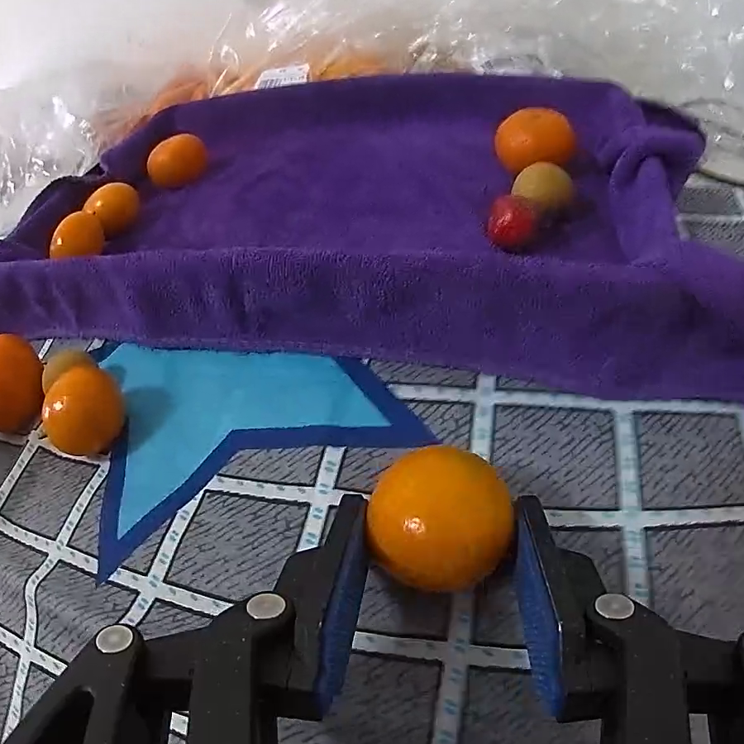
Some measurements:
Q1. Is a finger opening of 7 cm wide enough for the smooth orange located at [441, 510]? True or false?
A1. True.

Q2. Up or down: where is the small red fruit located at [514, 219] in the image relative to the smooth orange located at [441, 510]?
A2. Up.

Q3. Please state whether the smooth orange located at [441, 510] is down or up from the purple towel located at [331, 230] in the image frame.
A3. Down.

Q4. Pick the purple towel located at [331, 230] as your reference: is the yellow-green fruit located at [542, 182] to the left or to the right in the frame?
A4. Right.

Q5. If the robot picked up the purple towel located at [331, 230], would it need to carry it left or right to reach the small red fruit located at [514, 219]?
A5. Right.

